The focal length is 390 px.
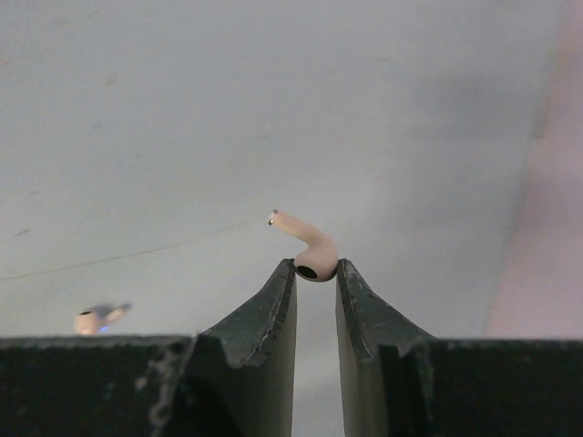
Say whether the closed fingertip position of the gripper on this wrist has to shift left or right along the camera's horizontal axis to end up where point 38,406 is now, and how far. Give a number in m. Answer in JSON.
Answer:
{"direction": "left", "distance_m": 0.030}

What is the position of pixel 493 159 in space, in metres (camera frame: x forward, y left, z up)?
(0.428, -0.229, 0.067)

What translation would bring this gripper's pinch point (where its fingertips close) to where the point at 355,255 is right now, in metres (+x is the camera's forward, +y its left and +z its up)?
(0.232, -0.053, -0.018)

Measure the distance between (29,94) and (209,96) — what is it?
0.333 ft

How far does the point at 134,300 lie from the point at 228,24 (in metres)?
0.21

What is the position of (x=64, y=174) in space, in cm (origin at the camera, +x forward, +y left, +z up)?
(25.1, 14.0, 2.7)

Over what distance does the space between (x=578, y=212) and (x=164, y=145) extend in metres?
0.47

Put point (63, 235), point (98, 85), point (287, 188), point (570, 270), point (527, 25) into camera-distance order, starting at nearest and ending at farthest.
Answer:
point (98, 85), point (63, 235), point (287, 188), point (527, 25), point (570, 270)

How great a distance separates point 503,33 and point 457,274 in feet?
0.89

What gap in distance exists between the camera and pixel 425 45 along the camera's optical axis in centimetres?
33.4

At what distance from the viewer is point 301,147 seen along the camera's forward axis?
1.035 feet

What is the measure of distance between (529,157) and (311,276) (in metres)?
0.44

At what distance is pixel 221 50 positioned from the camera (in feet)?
0.87

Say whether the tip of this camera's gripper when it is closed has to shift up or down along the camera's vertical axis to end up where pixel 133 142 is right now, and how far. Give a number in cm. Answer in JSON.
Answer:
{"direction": "up", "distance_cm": 6.7}

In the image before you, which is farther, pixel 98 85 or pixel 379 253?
pixel 379 253

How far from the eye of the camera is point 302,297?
0.37m

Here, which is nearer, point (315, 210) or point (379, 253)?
point (315, 210)

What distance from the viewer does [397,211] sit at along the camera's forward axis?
387 millimetres

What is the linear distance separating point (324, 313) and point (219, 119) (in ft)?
0.70

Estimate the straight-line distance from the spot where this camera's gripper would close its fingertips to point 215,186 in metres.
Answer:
0.17

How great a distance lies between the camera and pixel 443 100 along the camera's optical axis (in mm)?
365

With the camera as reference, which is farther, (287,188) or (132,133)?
(287,188)

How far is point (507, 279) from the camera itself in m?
0.53

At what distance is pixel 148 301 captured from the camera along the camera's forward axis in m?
0.30

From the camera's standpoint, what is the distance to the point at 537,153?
0.47 metres

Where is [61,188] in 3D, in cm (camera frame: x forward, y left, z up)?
(25.3, 14.3, 1.9)

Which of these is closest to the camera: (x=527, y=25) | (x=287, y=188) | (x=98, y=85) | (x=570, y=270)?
(x=98, y=85)
